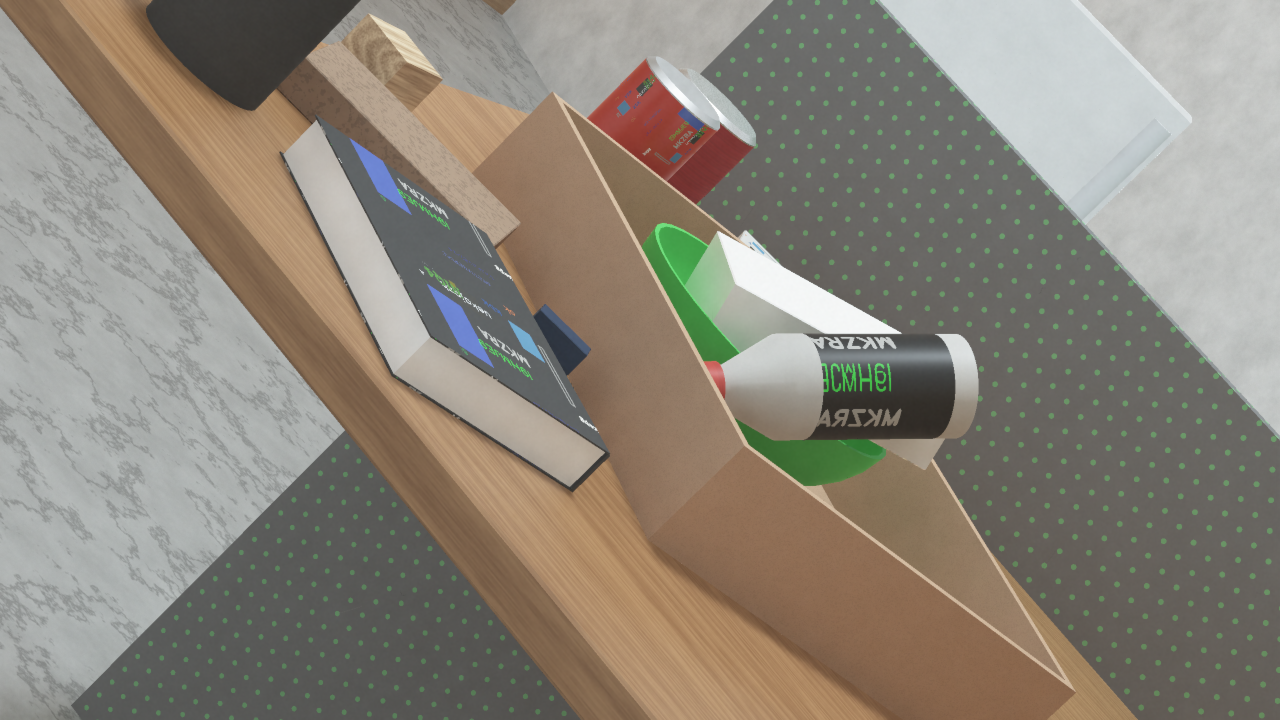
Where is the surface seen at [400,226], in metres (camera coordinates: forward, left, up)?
(1.962, 0.128, 0.071)

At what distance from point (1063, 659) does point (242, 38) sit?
86.6cm

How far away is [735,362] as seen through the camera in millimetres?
2092

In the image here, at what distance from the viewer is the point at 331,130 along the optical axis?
6.571ft

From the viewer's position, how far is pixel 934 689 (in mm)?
2110

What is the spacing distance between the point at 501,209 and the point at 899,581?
13.28 inches

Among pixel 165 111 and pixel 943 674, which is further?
pixel 943 674

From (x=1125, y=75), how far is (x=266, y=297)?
8.452 feet

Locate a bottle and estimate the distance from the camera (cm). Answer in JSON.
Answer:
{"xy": [852, 386], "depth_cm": 209.3}

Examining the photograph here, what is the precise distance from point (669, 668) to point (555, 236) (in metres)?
0.434

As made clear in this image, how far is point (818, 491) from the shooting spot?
2.371 m

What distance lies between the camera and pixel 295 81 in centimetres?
210.4

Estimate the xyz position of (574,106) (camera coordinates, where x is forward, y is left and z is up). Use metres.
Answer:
(6.107, 0.109, 0.422)

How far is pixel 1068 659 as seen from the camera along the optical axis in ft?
8.479

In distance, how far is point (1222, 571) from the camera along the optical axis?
2596mm

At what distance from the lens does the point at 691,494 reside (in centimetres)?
198.4

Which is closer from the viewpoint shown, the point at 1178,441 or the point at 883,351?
the point at 883,351

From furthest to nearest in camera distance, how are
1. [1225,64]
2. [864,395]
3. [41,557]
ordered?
[1225,64], [41,557], [864,395]

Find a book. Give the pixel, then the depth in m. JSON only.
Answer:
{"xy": [443, 306], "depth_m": 1.908}
